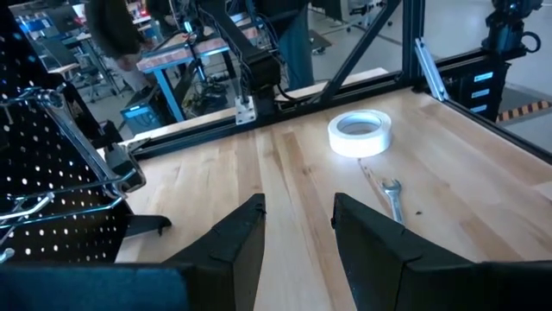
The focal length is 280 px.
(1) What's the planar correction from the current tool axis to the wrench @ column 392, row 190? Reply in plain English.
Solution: Go 15.7 cm right and 13.0 cm down.
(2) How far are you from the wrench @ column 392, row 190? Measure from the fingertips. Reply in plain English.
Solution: roughly 34.1 cm
